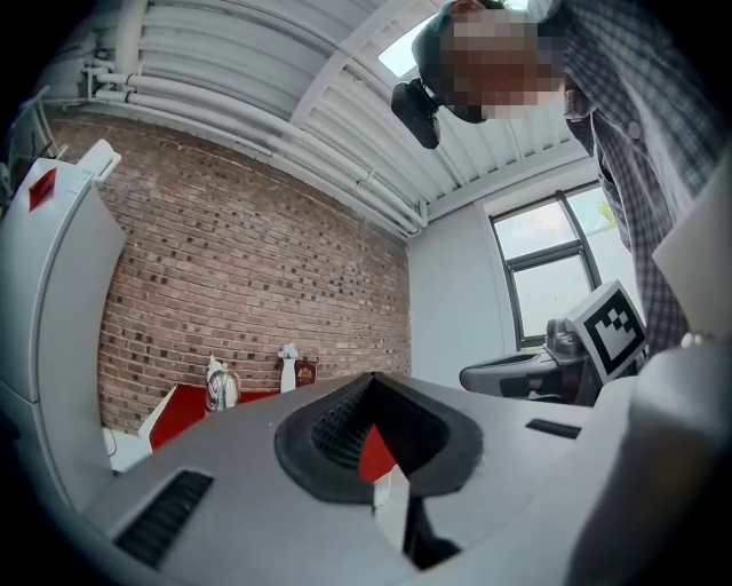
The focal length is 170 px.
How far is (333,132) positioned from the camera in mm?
1242

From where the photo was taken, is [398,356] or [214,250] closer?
[214,250]

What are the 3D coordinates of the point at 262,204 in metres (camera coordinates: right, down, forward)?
(-0.819, -0.677, 1.143)

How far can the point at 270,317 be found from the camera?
1071mm

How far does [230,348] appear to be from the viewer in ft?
2.821

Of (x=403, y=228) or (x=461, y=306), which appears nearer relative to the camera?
(x=461, y=306)

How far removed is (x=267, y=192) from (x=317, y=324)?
1.148 metres

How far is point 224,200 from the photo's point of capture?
3.100 ft

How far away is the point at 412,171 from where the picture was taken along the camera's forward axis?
1.666 m

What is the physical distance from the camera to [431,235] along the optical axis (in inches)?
84.47

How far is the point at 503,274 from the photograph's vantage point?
1431 mm

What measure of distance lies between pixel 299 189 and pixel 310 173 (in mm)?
179

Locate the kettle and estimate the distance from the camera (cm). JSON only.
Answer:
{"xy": [221, 389], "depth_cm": 49.3}

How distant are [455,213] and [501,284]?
106.1cm

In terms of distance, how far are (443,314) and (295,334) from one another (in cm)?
152.5

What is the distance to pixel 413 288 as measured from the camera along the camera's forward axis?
2200 mm

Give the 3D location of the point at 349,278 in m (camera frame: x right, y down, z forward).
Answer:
(-0.171, -0.117, 1.597)
